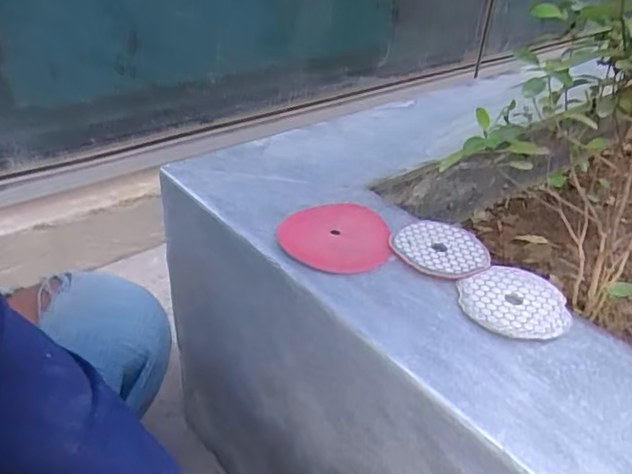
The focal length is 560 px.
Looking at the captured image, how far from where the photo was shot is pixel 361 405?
419 mm

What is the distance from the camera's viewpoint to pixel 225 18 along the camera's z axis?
95.1 centimetres

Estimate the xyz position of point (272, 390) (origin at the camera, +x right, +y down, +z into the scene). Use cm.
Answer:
(-4.1, 14.5, 53.5)

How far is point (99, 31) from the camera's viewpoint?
0.895 meters

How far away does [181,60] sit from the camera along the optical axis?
101.5cm

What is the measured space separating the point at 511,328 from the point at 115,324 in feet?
0.944

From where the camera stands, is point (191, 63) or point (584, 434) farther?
point (191, 63)

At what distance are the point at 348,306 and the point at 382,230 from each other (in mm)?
97

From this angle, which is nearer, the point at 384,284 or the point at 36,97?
the point at 384,284

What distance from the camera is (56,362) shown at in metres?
0.365

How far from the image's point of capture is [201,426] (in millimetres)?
730

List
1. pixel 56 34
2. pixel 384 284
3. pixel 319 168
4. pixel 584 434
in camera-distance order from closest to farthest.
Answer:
1. pixel 584 434
2. pixel 384 284
3. pixel 319 168
4. pixel 56 34

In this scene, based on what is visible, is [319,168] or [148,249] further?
[148,249]

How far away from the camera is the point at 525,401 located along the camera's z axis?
35.0cm

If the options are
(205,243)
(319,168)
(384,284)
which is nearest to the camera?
(384,284)

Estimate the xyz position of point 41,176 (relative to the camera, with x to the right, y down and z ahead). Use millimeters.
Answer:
(-444, -97, 927)

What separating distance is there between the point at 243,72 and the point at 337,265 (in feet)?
2.346

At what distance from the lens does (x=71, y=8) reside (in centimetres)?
90.5

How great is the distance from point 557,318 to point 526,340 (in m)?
0.038

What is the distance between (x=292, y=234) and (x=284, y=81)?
741 mm

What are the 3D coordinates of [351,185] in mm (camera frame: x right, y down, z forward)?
(35, -51, 566)

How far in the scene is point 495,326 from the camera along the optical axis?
39.9 centimetres

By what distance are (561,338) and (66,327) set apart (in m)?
0.356
